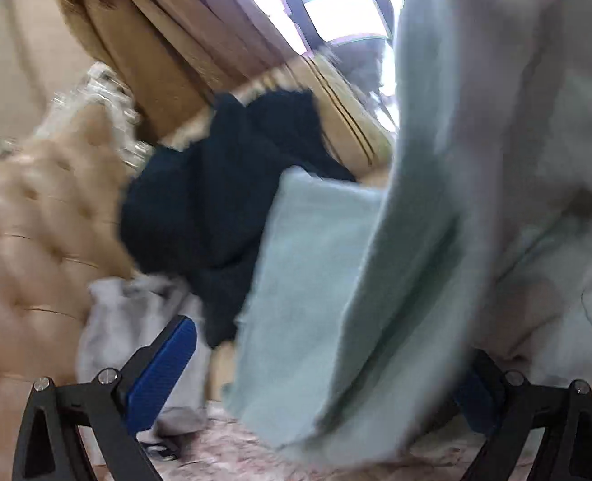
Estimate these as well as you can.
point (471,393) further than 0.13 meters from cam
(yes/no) no
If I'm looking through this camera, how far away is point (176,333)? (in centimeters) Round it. 10 centimeters
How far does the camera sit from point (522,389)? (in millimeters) 53 millimeters
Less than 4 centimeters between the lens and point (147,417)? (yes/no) no
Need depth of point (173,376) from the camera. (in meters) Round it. 0.09 meters
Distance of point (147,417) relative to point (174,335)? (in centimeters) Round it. 3 centimeters
